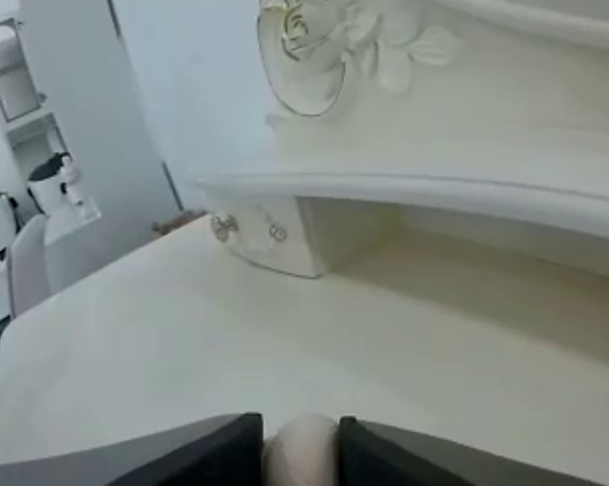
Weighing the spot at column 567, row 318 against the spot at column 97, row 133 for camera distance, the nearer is the spot at column 567, row 318.
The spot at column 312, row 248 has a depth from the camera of 22 cm.
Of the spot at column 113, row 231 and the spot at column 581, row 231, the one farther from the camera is the spot at column 113, row 231.
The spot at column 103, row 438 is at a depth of 14 cm.
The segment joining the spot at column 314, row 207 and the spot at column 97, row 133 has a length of 87 cm.
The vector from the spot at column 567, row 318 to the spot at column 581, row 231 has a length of 9 cm.
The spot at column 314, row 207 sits 20 cm from the camera.
